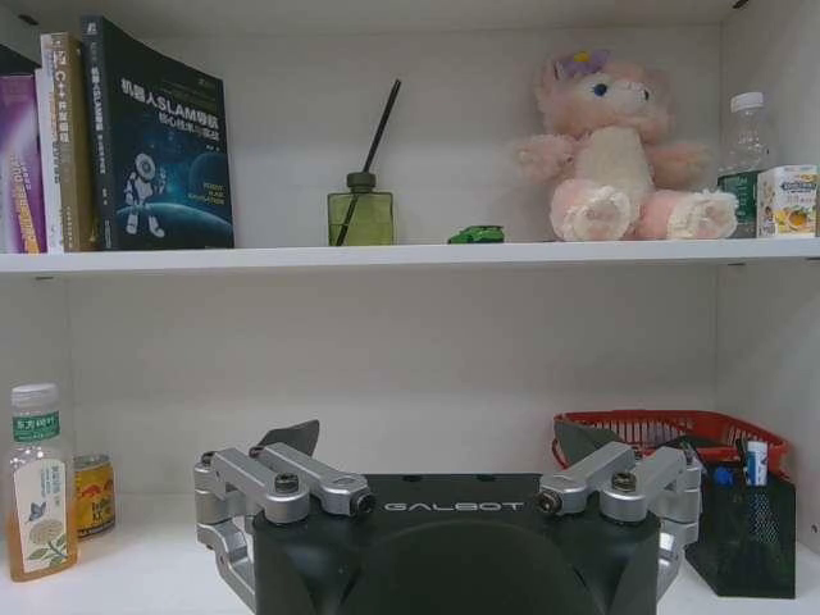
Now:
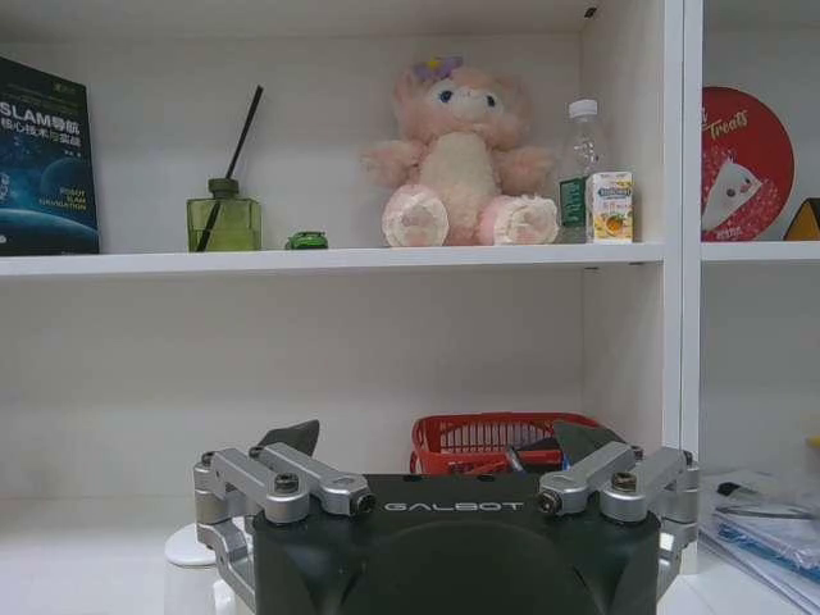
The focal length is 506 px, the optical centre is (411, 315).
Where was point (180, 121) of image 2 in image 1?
[314, 115]
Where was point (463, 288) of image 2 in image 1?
[597, 285]
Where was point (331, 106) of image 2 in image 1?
[466, 101]
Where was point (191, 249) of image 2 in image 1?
[331, 243]
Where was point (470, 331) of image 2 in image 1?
[604, 327]
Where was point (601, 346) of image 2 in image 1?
[749, 343]
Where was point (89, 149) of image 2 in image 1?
[225, 143]
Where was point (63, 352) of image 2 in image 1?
[193, 347]
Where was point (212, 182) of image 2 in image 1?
[350, 176]
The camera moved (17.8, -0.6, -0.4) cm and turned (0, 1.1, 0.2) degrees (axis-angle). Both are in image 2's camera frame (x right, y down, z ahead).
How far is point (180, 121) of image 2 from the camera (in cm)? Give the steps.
In image 1: (314, 115)
Lens distortion: small
Corrected for the turn = (314, 115) rotated by (0, -1.1, -0.2) degrees = (303, 115)
Disparity in x = 303 - 180 = 123 px
Pixels from centre = 303 - 411 = -108 px
Depth = (focal length * move right - pixels from centre * move ahead) / disparity = (506 * 17.8 - (-108) * (-0.4)) / 123 = (9006.8 - 43.2) / 123 = 8963.6 / 123 = 72.9 cm
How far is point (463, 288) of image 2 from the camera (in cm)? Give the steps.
In image 1: (597, 285)
Lens distortion: small
Corrected for the turn = (597, 285) rotated by (0, -1.1, -0.2) degrees = (586, 285)
Disparity in x = 586 - 463 = 123 px
Pixels from centre = 586 - 411 = 175 px
Depth = (focal length * move right - pixels from centre * move ahead) / disparity = (506 * 17.8 - 175 * (-0.4)) / 123 = (9006.8 - (-70)) / 123 = 9076.8 / 123 = 73.8 cm
